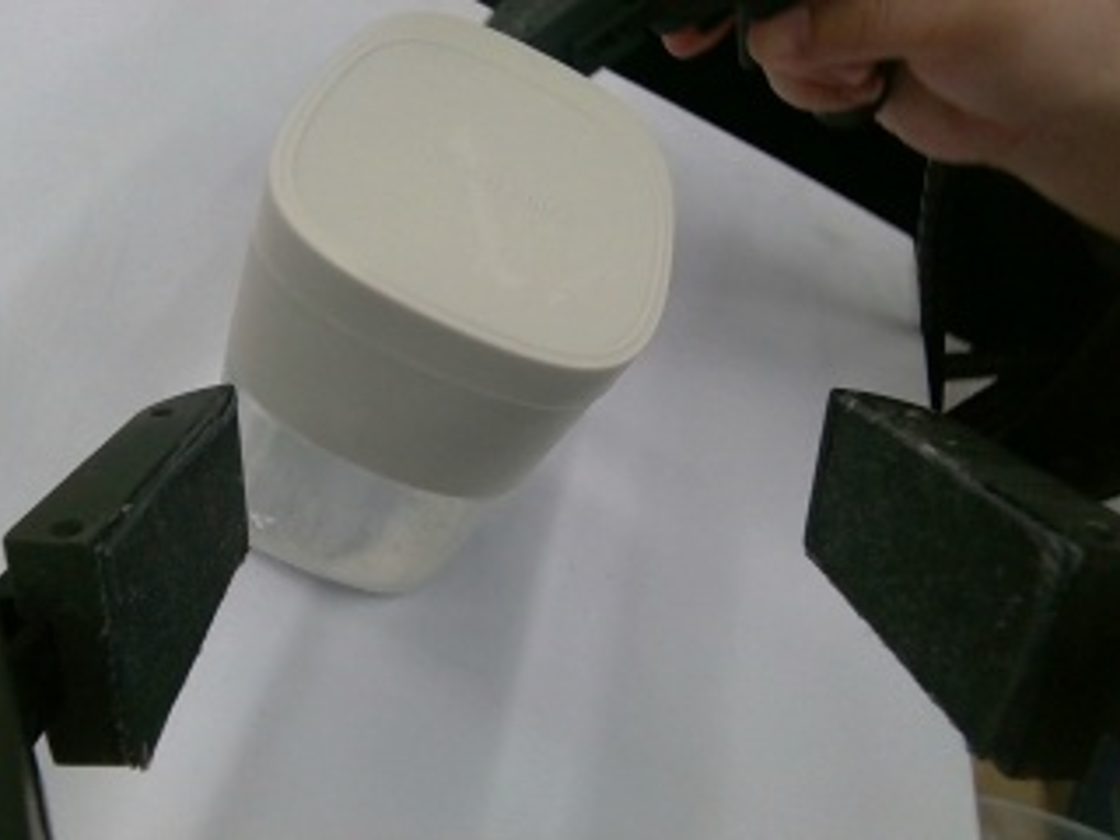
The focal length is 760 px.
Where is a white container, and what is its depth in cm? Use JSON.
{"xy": [453, 288], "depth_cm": 12.6}
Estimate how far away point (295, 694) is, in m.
0.190
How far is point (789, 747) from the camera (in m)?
0.231
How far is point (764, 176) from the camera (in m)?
0.397
